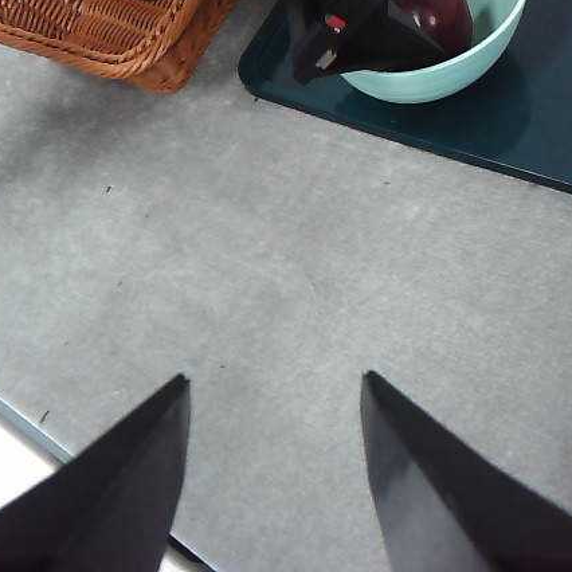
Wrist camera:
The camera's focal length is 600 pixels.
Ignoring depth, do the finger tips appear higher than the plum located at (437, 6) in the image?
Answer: No
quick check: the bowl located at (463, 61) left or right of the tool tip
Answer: Right
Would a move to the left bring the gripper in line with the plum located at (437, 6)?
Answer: No
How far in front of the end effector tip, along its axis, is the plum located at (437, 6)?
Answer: ~24.2 centimetres
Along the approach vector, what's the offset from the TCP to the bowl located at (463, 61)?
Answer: ~21.6 centimetres
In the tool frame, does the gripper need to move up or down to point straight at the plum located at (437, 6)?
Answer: Up
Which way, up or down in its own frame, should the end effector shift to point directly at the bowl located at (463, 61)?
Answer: Up
